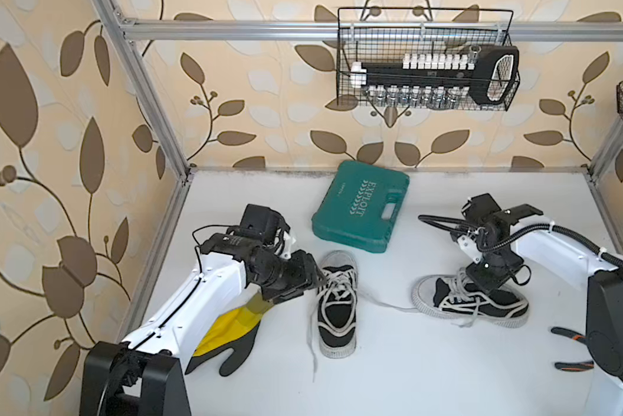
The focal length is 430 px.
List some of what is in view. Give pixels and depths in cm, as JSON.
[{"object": "black socket bit holder", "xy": [487, 75], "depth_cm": 85.6}]
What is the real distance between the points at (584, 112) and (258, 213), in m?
0.884
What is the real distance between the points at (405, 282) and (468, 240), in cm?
20.6
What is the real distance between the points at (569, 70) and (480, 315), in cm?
61.5
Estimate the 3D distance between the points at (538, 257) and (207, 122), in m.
0.890
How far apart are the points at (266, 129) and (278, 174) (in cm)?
13.2
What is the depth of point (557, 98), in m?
1.089
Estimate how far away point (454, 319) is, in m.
0.929
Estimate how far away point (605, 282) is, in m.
0.512
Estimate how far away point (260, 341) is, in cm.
91.6
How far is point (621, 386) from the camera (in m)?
0.536
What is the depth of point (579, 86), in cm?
106.6
